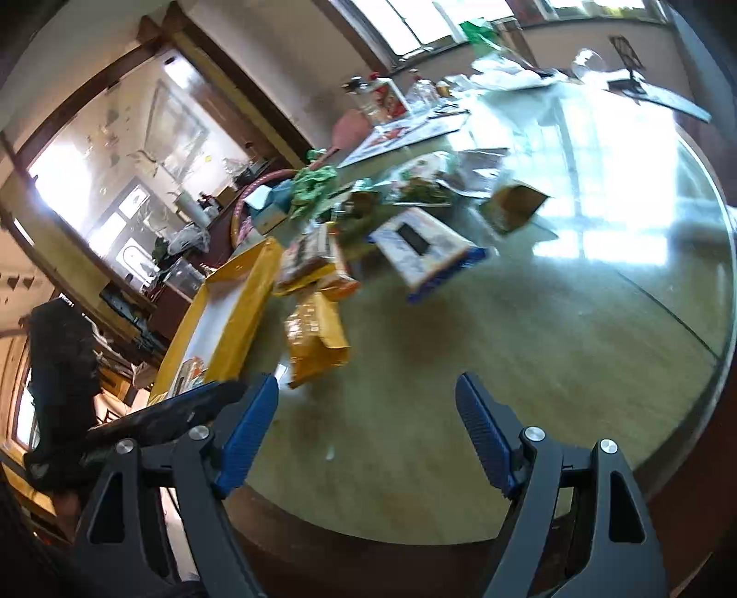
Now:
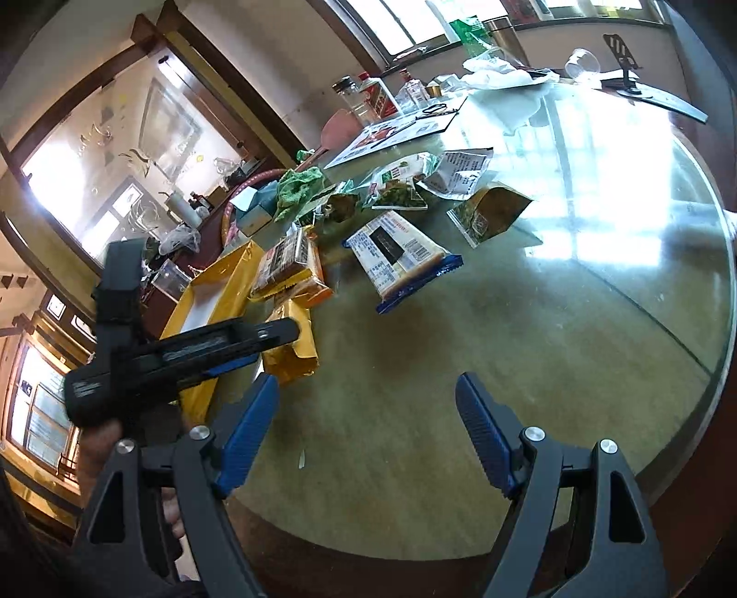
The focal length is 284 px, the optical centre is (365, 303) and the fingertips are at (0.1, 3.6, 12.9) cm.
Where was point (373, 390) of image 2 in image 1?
[400, 382]
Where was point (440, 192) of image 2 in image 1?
[459, 189]
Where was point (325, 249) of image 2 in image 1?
[346, 245]
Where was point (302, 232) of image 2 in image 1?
[325, 228]
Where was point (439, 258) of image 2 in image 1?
[466, 251]
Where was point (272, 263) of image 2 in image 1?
[296, 258]
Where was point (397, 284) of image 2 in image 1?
[426, 276]
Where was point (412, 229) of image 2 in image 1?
[436, 224]
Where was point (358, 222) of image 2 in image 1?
[378, 219]
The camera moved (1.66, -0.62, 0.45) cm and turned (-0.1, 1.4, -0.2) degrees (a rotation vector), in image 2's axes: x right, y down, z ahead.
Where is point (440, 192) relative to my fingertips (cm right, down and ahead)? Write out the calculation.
Same point in image 1: (459, 189)
Lens distortion: too large to triangulate
Estimated depth ≈ 27.0 cm
Right of the camera ≈ 7.7 cm
Down from the camera ≈ -11.6 cm
Offset = (right, down, depth) - fingertips = (7.7, -11.6, 27.0) - (0.1, 3.6, 12.9) = (7.6, -15.2, 14.1) cm
Would the fingertips close on that exact spot? no
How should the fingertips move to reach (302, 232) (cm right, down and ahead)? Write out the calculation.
Same point in image 1: (325, 228)
Lens distortion: small
Without the rotation = (325, 228) rotated by (0.1, -1.4, 0.2) degrees = (318, 227)
Disparity in x = 318 - 302 = 16 px
Pixels from centre = 318 - 365 = -47 px
Depth = (focal length · move right - pixels from centre · move ahead) / disparity = (284 · 1.66 - (-47) · 0.45) / 16 = (471.44 - (-21.15)) / 16 = 492.59 / 16 = 30.8 cm
Right of the camera ≈ -7.1 cm
Down from the camera ≈ -8.1 cm
Offset = (right, down, depth) - fingertips = (-7.1, -8.1, 30.8) - (0.1, 3.6, 12.9) = (-7.2, -11.7, 17.9) cm
Would the fingertips close on that exact spot? no
